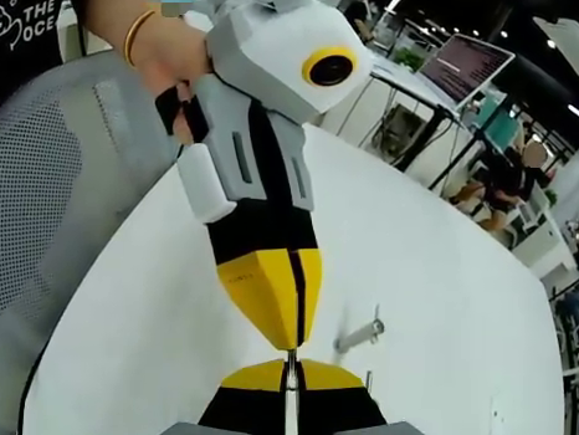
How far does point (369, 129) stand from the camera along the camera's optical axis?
183.8 centimetres

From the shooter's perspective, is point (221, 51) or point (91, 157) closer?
point (221, 51)

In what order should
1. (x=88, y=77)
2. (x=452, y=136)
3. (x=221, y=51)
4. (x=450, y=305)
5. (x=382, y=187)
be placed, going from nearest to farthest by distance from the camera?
(x=221, y=51) < (x=88, y=77) < (x=450, y=305) < (x=382, y=187) < (x=452, y=136)

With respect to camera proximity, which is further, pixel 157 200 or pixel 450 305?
pixel 450 305

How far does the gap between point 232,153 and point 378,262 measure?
287 mm

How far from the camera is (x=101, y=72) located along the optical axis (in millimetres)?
200

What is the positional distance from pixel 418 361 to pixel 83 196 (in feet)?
1.450

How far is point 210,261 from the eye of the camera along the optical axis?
0.251 metres

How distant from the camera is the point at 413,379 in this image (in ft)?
0.784

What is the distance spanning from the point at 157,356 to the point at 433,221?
19.93 inches

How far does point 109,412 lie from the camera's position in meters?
0.126

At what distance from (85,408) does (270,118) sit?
9.82 inches

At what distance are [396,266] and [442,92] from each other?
1.693ft

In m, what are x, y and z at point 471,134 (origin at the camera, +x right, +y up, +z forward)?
(1.344, 0.647, 1.545)

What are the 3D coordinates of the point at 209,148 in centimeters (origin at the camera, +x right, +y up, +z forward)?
(-3.1, 2.7, 9.7)

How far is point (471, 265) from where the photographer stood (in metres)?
0.441

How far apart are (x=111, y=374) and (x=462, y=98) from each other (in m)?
0.761

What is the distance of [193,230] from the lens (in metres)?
0.267

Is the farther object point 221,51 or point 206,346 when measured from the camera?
point 206,346

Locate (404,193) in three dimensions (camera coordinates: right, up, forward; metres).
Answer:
(0.230, 0.052, 0.493)

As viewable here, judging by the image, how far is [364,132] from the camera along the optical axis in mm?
1877

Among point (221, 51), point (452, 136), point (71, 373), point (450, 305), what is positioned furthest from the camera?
point (452, 136)

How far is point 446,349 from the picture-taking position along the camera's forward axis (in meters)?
0.284
